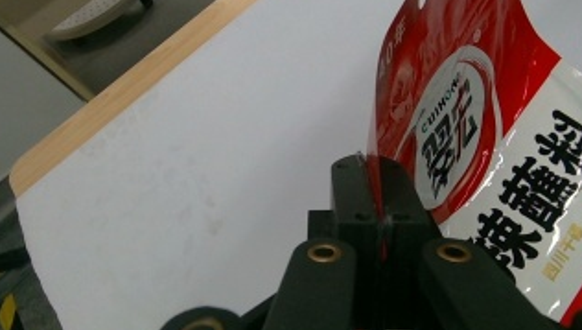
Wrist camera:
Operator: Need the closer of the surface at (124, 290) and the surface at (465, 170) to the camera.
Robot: the surface at (465, 170)
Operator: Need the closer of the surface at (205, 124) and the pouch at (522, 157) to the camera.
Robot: the pouch at (522, 157)
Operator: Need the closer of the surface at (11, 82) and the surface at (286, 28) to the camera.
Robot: the surface at (286, 28)
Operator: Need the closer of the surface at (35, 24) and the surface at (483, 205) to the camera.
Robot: the surface at (483, 205)
